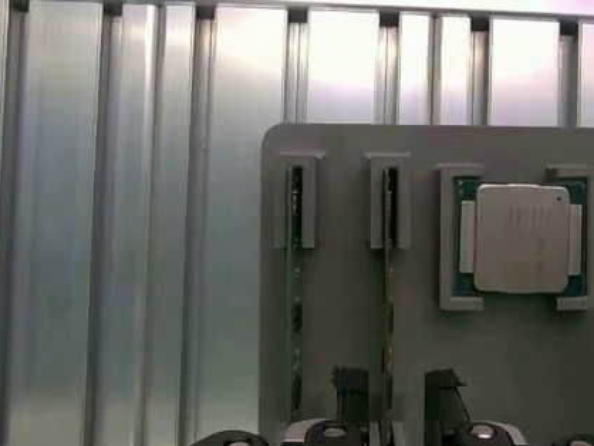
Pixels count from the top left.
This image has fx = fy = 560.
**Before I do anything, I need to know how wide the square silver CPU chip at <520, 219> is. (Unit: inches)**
That'd be about 1.5 inches.

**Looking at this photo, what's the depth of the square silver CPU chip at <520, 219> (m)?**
It's 0.222 meters away.

